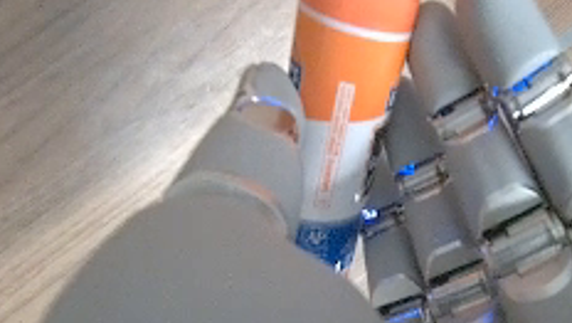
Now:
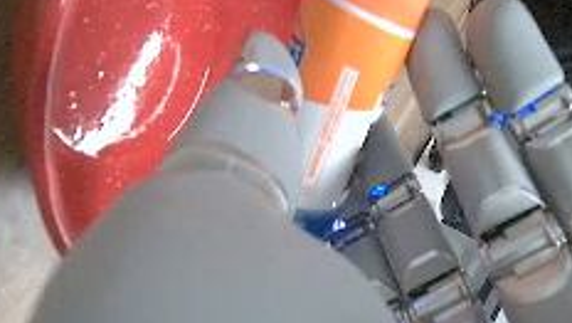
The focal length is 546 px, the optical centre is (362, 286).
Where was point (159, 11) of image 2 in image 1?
out of view
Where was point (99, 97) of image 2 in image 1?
out of view
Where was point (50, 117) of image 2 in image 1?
out of view
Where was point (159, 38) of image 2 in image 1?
out of view
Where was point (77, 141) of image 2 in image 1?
out of view
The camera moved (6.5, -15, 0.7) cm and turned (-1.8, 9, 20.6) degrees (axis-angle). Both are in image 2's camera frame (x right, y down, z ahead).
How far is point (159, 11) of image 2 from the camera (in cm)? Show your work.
Same point in image 1: out of view, so can't triangulate
Depth by eye ≈ 22.4 cm
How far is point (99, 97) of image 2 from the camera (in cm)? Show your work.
Same point in image 1: out of view, so can't triangulate
Depth by eye ≈ 21.7 cm
